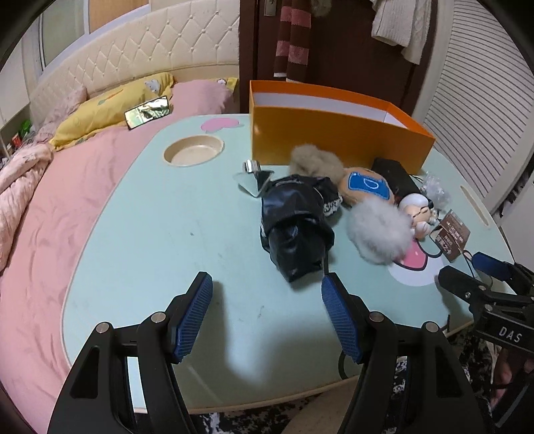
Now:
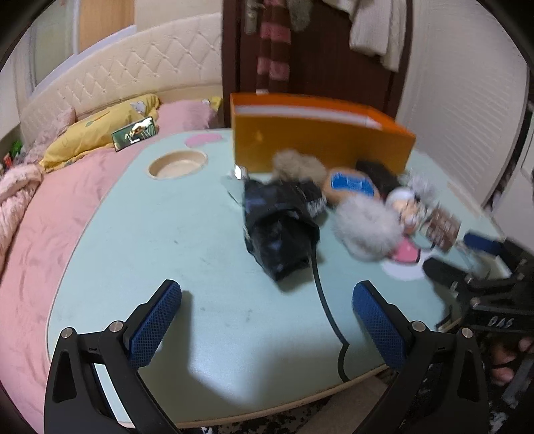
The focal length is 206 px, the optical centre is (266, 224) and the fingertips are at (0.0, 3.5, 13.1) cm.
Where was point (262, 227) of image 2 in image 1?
[280, 229]
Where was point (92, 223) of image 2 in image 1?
[108, 207]
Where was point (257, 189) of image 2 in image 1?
[276, 191]
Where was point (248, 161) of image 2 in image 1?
[266, 152]
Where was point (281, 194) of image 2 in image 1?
[300, 198]
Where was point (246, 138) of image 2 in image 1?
[265, 128]
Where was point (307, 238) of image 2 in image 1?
[322, 242]
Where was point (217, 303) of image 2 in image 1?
[231, 299]
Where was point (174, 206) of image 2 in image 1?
[190, 195]
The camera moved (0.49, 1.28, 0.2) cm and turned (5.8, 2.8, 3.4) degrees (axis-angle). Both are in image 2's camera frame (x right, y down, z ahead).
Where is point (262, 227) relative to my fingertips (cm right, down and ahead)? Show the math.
In image 1: (280, 229)
Lens distortion: small
With the camera's turn undone = (280, 229) rotated by (-5.8, -2.8, -3.4) degrees = (271, 249)
Parallax in y = 249 - 227 = 22 px
Pixels from centre = 249 - 224 = 25 px
Depth = (focal length * move down - pixels from centre * move ahead) / parallax = (206 * 1.28 - 25 * 0.2) / 22 = (263.68 - 5) / 22 = 258.68 / 22 = 11.8 cm
Right of the camera = (x - centre x) * depth / focal length = (262 - 266) * 11.8 / 206 = -0.2 cm
Down from the camera = (y - centre y) * depth / focal length = (227 - 224) * 11.8 / 206 = 0.2 cm
From the fingertips = (right, down, depth) - fingertips = (-0.2, 0.2, 11.8) - (0.0, 3.5, 13.1) = (-0.2, -3.3, -1.3) cm
Between the fingers? no
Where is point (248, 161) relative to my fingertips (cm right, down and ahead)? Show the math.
In image 1: (266, 152)
Lens distortion: small
With the camera's turn undone = (266, 152) rotated by (-5.8, -2.8, -3.4) degrees = (253, 175)
Parallax in y = 175 - 161 = 14 px
Pixels from centre = 175 - 224 = -49 px
Depth = (focal length * move down - pixels from centre * move ahead) / parallax = (206 * 1.28 - (-49) * 0.2) / 14 = (263.68 - (-9.8)) / 14 = 273.48 / 14 = 19.5 cm
Right of the camera: about -1.7 cm
Down from the camera: about -6.3 cm
From the fingertips = (right, down, depth) - fingertips = (-1.7, -6.3, 19.5) - (0.0, 3.5, 13.1) = (-1.7, -9.8, 6.4) cm
Between the fingers? no
